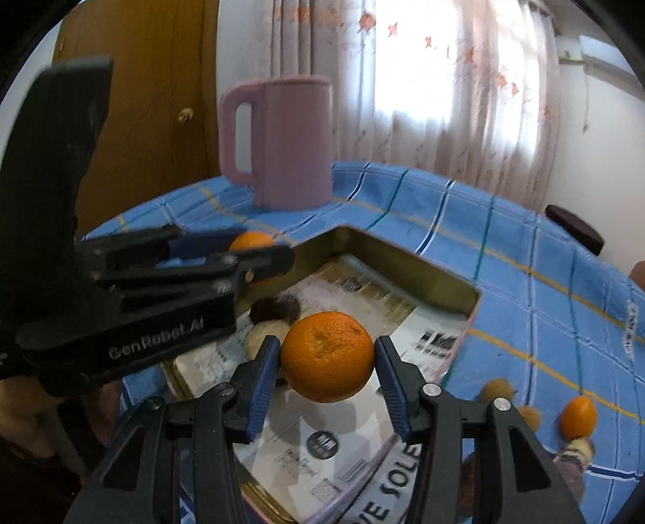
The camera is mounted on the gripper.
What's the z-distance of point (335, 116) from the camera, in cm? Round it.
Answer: about 85 centimetres
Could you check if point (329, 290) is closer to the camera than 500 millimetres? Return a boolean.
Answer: true
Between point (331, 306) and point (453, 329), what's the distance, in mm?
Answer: about 105 millimetres
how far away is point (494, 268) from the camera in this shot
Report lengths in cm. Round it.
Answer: about 26 centimetres
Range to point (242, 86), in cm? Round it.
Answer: about 25 centimetres
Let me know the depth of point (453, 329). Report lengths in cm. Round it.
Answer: about 18 centimetres
